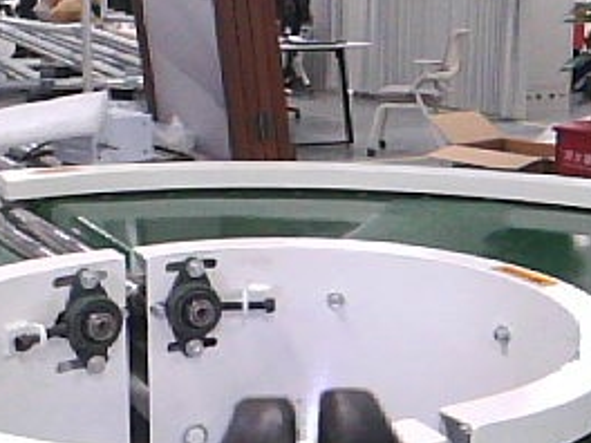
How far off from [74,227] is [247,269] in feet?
1.248

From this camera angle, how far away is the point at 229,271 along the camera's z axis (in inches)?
47.48

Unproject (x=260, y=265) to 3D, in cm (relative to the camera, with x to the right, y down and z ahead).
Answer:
(-3.7, 4.8, 121.5)

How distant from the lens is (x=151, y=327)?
117.6 cm

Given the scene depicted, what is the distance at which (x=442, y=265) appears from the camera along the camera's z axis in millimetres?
1164

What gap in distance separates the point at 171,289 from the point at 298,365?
164 mm

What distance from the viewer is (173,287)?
1.180 meters

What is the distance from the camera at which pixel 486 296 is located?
1118 mm

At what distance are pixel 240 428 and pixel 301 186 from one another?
5.435ft

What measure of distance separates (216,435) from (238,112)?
3.553 ft

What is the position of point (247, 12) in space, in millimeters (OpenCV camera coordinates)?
(-94, -415, 2173)

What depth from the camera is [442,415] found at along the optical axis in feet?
2.429

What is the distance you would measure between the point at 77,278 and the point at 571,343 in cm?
48.9

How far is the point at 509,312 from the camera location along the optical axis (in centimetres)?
108.6

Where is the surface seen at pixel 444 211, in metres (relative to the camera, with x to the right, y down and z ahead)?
(0.222, -0.016, 1.639)

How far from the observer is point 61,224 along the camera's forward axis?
1.506 m

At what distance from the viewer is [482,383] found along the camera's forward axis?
3.656 feet
